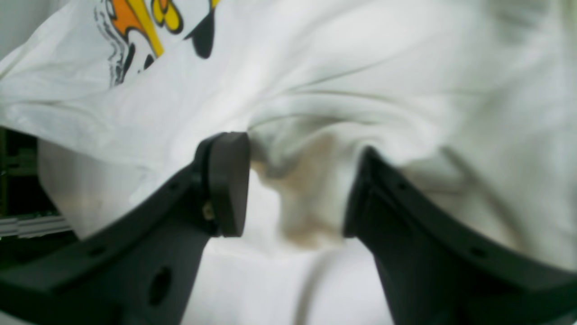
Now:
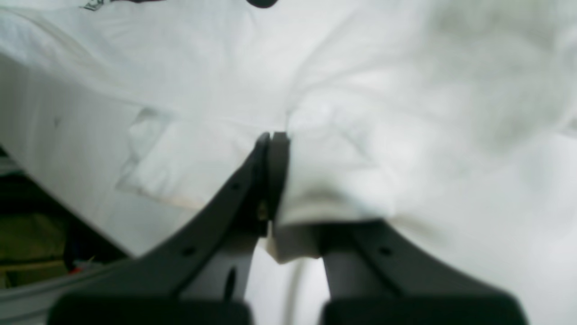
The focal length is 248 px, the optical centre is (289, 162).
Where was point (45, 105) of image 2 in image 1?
[89, 189]
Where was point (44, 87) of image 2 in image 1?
[88, 173]
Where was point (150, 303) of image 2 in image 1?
on the gripper
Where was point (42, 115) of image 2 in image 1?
[88, 197]
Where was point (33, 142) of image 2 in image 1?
[85, 219]
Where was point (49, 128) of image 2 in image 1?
[93, 208]
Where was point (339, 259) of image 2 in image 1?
on the gripper
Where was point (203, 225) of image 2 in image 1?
on the gripper
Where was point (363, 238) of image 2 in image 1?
on the gripper
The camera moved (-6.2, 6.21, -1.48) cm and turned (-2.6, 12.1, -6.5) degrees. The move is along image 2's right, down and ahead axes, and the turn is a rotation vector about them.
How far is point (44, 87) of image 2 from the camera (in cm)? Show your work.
Same point in image 1: (88, 173)
Lens distortion: small
Without the rotation = (88, 173) rotated by (2.6, -12.1, 6.5) degrees = (-18, 131)
Parallax in x = -18 − 44 = -62 px
Pixels from centre = -18 − 289 = -307 px
Depth = (focal length × move right − pixels from centre × move ahead) / parallax = (248 × (-6.2) − (-307) × (-1.48)) / (-62) = (-1537.6 − 454.36) / (-62) = -1991.96 / (-62) = 32.1 cm
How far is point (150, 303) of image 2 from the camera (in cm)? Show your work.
Same point in image 1: it moves with the camera, so can't triangulate
Estimated depth ≈ 3.8 cm
